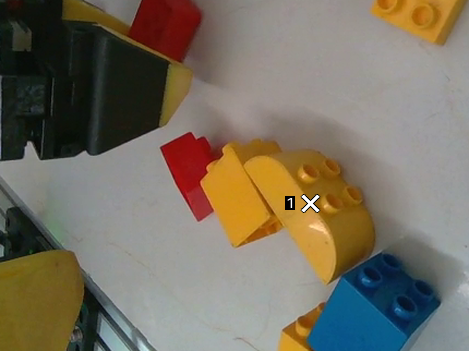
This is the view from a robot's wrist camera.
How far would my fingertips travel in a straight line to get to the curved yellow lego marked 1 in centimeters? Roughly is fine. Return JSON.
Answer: {"answer_cm": 8}
